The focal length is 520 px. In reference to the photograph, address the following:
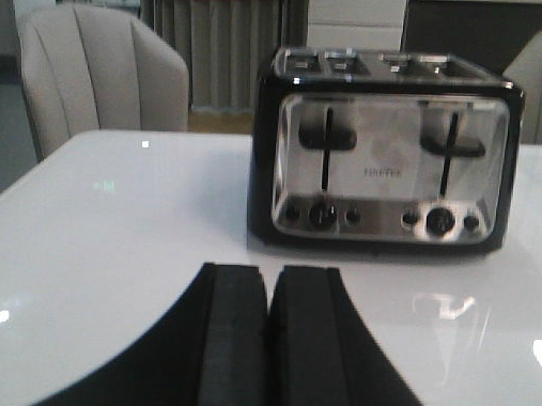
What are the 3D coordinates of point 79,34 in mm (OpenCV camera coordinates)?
(-559, -492, 1525)

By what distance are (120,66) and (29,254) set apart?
1.174 m

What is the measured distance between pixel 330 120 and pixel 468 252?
0.193 metres

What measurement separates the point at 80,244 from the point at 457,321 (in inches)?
14.84

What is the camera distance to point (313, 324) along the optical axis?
0.305ft

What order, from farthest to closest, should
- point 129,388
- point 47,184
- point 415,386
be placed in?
point 47,184
point 415,386
point 129,388

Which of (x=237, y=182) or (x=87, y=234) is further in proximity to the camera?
(x=237, y=182)

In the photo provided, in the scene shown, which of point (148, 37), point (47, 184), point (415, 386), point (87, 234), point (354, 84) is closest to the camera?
point (415, 386)

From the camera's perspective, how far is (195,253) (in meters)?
0.543

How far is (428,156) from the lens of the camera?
19.75 inches

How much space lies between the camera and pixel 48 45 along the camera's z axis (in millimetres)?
1409

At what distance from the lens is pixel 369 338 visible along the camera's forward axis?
0.091 metres

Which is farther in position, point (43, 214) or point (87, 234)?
point (43, 214)

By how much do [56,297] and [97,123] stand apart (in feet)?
4.010

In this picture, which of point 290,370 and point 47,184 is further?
point 47,184

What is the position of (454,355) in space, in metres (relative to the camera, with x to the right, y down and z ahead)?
(0.141, 0.116, 0.408)

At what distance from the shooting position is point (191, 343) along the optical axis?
0.280 ft

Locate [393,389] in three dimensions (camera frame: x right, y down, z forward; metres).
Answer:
(0.018, 0.027, 0.078)

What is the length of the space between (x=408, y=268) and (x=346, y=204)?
89mm

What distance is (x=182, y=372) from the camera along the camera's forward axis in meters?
0.077

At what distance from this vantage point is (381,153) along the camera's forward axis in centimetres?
50.3

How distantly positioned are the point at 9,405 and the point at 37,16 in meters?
1.306

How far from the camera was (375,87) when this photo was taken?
48.0 cm
